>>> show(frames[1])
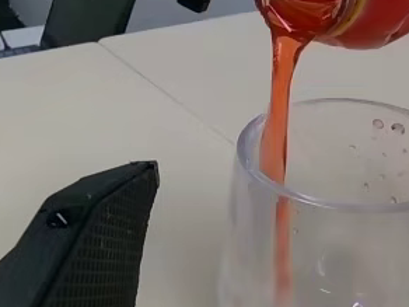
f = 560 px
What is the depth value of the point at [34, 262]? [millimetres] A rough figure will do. The z-distance from the camera to the point at [34, 262] is 70 mm.
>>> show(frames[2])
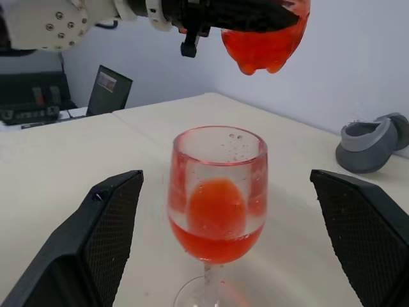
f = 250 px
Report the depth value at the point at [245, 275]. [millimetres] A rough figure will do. The camera sees the point at [245, 275] at a depth of 274 mm.
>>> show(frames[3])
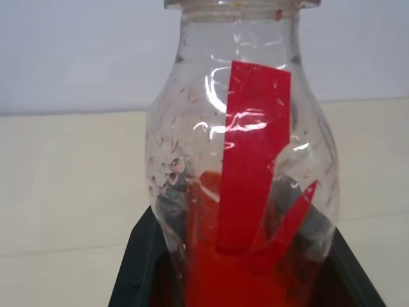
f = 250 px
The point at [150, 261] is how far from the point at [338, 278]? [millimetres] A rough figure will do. The real-world distance between the point at [338, 278] and the point at [150, 261] is approximately 46 mm.
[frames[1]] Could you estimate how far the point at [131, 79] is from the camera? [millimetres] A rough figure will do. The range from the camera to the point at [131, 79] is 622 mm.
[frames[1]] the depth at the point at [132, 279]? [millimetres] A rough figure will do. The range from the camera to the point at [132, 279] is 91 mm.
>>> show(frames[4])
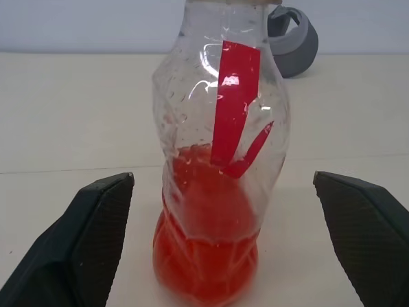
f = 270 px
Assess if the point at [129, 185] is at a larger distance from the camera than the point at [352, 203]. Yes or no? Yes
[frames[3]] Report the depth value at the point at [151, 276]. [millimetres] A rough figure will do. Looking through the camera, the point at [151, 276] is about 58 mm away.
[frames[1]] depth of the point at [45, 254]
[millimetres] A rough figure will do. Relative to the camera, the point at [45, 254] sits at a depth of 71 mm.
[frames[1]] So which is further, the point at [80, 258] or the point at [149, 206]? For the point at [80, 258] versus the point at [149, 206], the deeper object is the point at [149, 206].
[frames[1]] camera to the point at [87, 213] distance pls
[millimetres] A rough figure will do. Seen from the camera, the point at [87, 213] lies at a depth of 78 mm.
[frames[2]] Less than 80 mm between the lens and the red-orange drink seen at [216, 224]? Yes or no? No
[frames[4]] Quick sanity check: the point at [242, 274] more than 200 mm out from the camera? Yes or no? No
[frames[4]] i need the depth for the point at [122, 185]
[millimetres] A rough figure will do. Along the camera's viewing axis, the point at [122, 185] is 93 mm out.
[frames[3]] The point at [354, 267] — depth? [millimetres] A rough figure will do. The camera's distance to the point at [354, 267] comes out to 65 mm.
